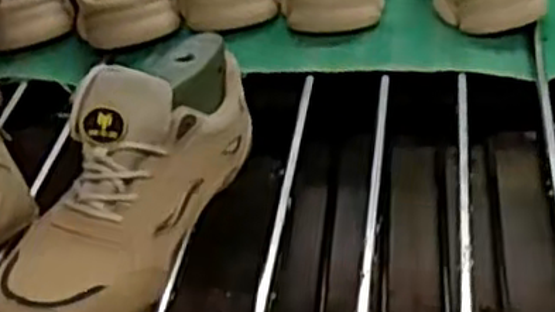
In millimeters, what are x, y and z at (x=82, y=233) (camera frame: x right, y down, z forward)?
(-129, 52, 595)

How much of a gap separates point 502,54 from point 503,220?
13.51 inches

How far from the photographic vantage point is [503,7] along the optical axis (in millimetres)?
838

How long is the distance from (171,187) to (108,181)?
4.5 centimetres

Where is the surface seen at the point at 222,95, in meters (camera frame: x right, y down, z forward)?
(-0.042, -0.046, 0.683)

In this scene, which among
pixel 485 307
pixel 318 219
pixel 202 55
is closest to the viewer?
pixel 202 55

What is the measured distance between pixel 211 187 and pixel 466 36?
32.4 centimetres

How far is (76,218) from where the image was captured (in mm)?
602

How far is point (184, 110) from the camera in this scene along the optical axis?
0.629 metres

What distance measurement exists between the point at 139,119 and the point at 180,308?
435mm

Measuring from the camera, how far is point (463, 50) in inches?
32.68

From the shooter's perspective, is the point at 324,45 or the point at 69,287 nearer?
the point at 69,287

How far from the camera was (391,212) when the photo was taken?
3.658 feet

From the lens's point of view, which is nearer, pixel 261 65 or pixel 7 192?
pixel 7 192

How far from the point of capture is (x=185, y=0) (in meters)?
0.925

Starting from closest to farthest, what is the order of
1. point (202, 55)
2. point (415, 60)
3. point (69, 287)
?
point (69, 287) < point (202, 55) < point (415, 60)

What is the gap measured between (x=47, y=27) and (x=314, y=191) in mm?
420

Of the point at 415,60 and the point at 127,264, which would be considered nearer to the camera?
the point at 127,264

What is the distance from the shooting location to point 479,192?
1.144 meters

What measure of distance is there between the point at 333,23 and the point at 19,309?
45.1 centimetres

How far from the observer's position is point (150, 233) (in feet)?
1.988

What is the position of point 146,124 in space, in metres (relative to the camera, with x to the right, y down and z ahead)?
(-0.087, -0.021, 0.598)

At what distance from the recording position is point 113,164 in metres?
0.598
